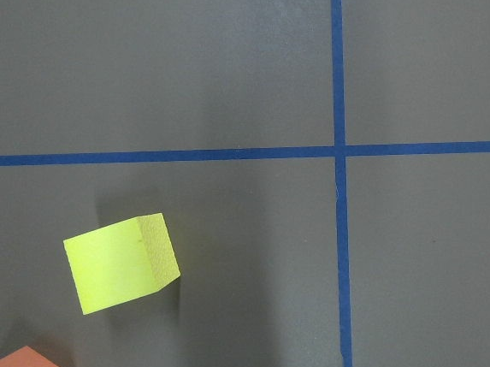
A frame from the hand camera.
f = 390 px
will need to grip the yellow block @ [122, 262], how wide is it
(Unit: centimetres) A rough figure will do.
8 centimetres or so.
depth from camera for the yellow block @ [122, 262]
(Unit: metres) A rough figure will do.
The yellow block @ [122, 262] sits about 0.30 metres away.
